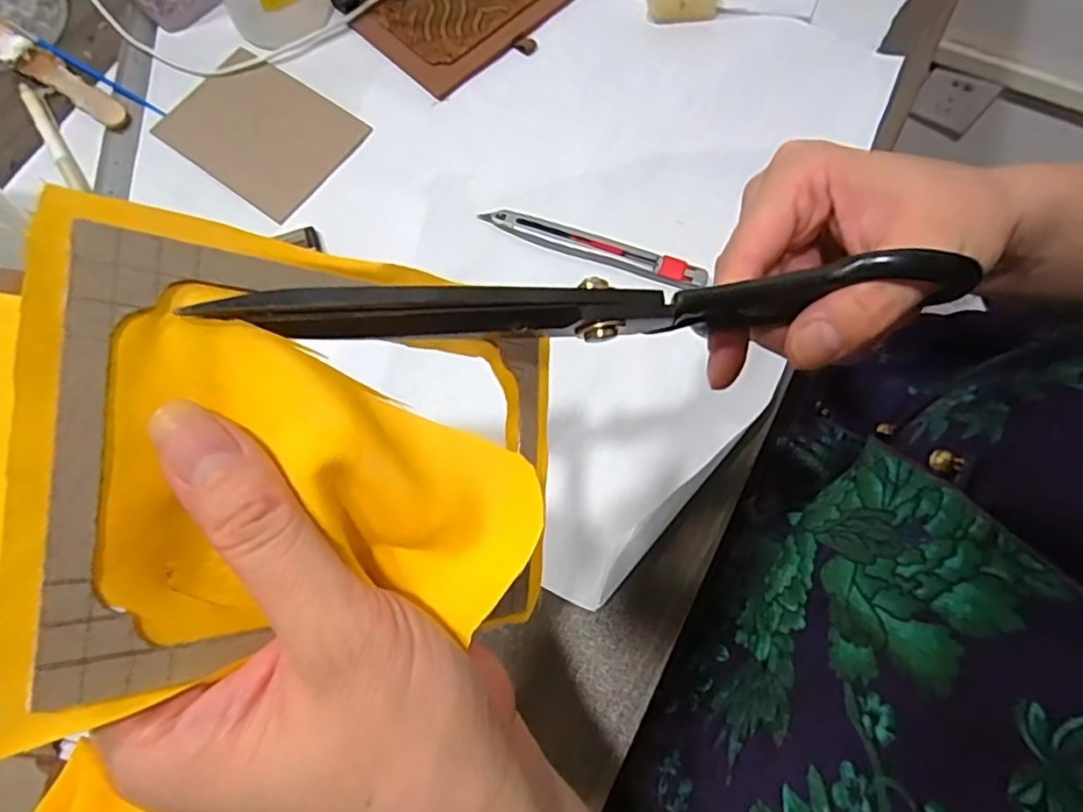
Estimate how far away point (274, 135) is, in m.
0.471
